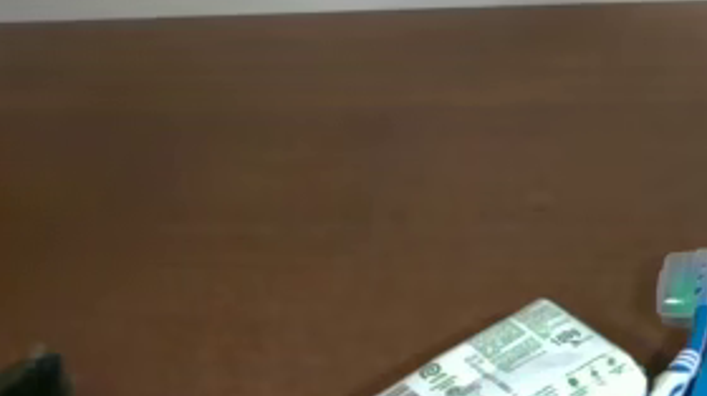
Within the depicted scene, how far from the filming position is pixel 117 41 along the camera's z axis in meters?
0.671

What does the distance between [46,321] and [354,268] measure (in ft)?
0.457

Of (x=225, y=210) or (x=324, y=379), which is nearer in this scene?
(x=324, y=379)

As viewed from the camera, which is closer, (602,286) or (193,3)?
(602,286)

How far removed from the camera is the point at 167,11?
27.57 inches

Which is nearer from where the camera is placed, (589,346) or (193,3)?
(589,346)

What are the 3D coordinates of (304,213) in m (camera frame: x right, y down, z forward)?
(-0.024, 0.007, 0.437)

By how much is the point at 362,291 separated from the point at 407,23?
0.294 m

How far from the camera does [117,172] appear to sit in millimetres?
502

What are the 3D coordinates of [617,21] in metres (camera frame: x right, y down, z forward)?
(0.189, -0.126, 0.560)

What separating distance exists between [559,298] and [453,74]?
22.5 centimetres

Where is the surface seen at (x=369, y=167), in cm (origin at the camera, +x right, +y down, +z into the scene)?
(1.0, -1.7, 46.0)

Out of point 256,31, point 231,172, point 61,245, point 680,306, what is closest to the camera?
point 680,306

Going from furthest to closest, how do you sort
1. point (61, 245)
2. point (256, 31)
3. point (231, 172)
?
point (256, 31)
point (231, 172)
point (61, 245)

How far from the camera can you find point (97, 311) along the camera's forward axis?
402 millimetres

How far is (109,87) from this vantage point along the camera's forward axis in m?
0.605

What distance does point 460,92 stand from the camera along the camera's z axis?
51.4 centimetres

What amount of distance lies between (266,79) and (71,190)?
147 mm

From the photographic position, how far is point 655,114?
45.2 cm

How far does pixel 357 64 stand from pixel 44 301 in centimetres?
25.6

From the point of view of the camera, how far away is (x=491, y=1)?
61.6cm

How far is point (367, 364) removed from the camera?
1.119 ft
